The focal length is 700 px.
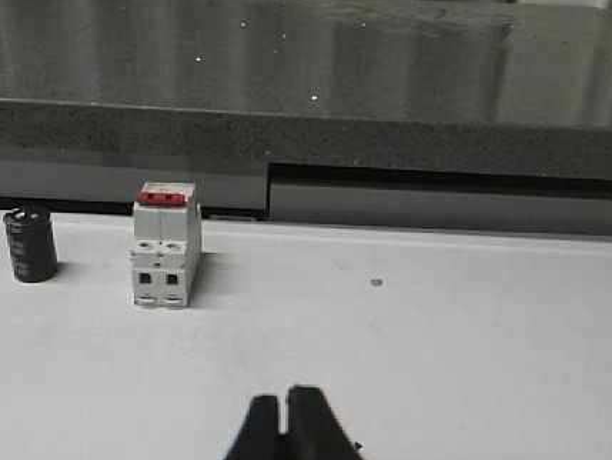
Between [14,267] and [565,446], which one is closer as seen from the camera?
[565,446]

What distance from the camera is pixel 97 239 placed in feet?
1.78

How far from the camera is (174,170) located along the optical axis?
567mm

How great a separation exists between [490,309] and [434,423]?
128 mm

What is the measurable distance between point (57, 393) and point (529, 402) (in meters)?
0.26

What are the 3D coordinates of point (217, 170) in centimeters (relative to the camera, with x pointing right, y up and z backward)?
(-7.3, 4.9, -57.8)

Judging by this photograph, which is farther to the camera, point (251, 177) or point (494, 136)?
point (251, 177)

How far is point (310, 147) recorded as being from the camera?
1.755 ft

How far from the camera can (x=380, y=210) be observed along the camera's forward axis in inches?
22.97

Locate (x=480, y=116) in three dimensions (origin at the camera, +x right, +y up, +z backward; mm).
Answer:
(131, 85, -541)

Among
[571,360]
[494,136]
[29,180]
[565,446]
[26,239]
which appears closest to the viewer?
[565,446]

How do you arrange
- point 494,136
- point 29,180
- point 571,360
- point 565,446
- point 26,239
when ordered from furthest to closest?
point 29,180
point 494,136
point 26,239
point 571,360
point 565,446

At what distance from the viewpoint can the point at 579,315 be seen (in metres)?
0.48

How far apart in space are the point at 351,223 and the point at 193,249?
0.523 ft

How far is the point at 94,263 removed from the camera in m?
0.51

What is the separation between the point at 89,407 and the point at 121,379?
2.8 centimetres

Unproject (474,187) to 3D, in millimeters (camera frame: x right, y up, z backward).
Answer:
(138, 34, -586)

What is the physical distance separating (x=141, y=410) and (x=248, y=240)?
0.668ft

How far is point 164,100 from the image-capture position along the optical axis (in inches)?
21.32

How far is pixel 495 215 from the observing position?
584mm

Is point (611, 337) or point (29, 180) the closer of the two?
point (611, 337)

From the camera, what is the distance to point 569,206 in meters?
0.58

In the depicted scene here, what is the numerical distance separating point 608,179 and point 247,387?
1.067 ft
